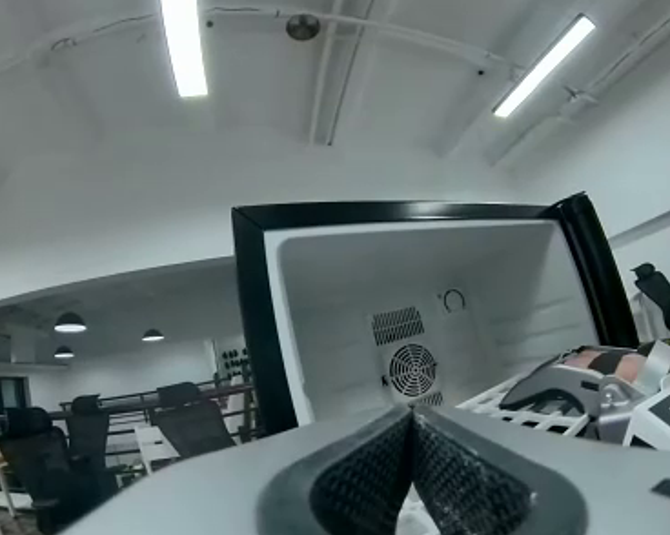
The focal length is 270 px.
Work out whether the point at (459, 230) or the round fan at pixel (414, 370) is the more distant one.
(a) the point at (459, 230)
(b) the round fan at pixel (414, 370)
b

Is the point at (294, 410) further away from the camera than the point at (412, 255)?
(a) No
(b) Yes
a

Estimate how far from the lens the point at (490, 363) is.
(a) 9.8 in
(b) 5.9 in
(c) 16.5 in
c

